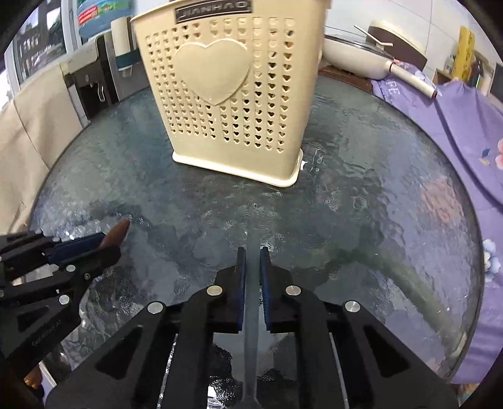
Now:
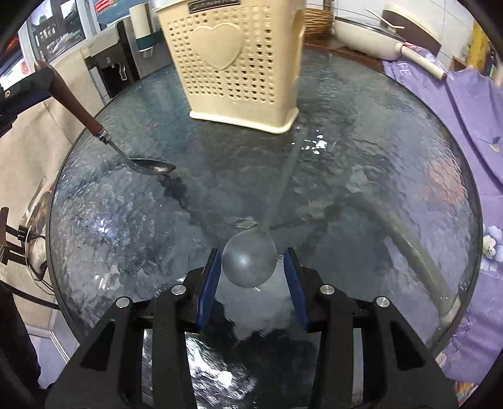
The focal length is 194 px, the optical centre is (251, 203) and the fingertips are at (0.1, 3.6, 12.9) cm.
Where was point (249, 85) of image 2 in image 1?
[252, 127]
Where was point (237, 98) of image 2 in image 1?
[235, 142]
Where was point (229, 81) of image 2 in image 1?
[224, 120]
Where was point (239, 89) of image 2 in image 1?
[237, 132]
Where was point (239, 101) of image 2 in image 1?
[236, 146]
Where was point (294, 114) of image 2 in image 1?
[300, 159]
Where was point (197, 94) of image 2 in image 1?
[181, 133]
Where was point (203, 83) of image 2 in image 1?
[189, 120]
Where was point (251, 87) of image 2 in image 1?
[254, 130]
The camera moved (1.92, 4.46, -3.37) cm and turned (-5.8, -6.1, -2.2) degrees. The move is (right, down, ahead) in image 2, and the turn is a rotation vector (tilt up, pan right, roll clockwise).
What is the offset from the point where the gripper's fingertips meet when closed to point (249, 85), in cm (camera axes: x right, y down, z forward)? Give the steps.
Same point in image 1: (252, 127)
Lens distortion: large, but it mostly cancels out here
Without the rotation = (252, 127) rotated by (5.8, 6.1, 2.2) degrees = (277, 103)
Shift in x = 277 − 249 = 28 px
Pixels from centre = 277 − 251 = 26 px
Depth = (focal length × move right − pixels from centre × move ahead) / shift = (194 × 1.92 − 26 × (-3.37)) / 28 = (372.48 − (-87.62)) / 28 = 460.1 / 28 = 16.4 cm
Right of the camera ≈ -0.2 cm
Down from the camera ≈ -11.4 cm
From the fingertips = (right, down, depth) − fingertips = (-0.2, -11.4, 16.4) − (0.1, 3.6, 12.9) = (-0.3, -15.0, 3.5) cm
Is that point where the fingertips would close? no
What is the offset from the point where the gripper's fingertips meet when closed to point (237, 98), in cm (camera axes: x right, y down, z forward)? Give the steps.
Same point in image 1: (235, 142)
Lens distortion: too large to triangulate
Depth ≈ 18.2 cm
Right of the camera ≈ -1.5 cm
Down from the camera ≈ -11.0 cm
From the fingertips = (right, down, depth) − fingertips = (-1.5, -11.0, 18.2) − (0.1, 3.6, 12.9) = (-1.6, -14.6, 5.3) cm
Is that point where the fingertips would close? no
